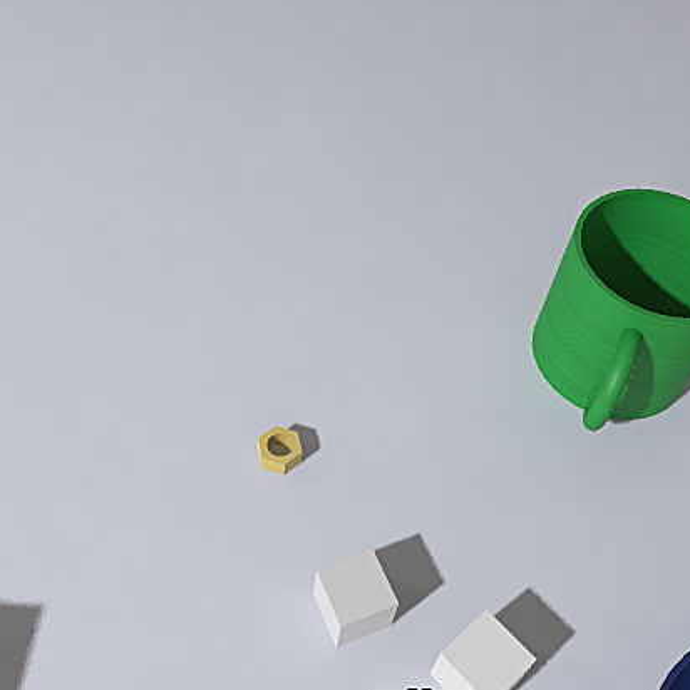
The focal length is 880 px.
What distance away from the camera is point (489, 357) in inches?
18.70

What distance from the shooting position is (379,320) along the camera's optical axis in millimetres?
485

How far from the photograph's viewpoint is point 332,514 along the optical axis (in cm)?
41.1

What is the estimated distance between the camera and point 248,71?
60.9cm

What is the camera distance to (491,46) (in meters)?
0.652

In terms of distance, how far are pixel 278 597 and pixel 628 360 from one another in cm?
18.9

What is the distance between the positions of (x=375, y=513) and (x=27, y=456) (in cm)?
16.7

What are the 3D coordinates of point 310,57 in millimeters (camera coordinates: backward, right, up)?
(-624, -24, 201)

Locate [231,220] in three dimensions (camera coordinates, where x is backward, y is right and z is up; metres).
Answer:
(-0.522, -0.066, 0.073)

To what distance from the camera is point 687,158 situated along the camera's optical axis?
1.943ft

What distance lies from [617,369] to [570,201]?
196mm

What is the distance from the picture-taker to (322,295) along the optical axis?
0.493 meters

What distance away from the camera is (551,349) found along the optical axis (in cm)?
45.5
